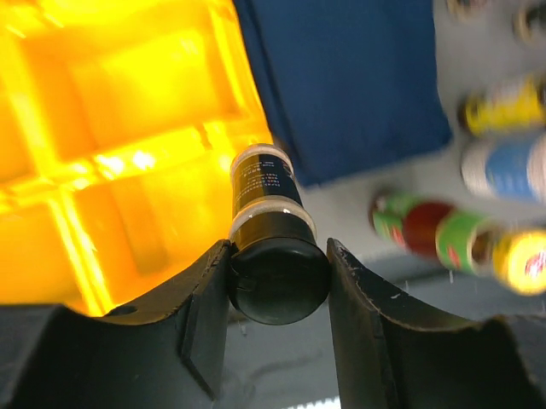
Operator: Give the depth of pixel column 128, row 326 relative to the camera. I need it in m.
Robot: I'd estimate 0.050 m.
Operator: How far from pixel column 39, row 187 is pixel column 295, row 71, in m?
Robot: Approximately 0.236 m.
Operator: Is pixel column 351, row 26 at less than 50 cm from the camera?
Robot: yep
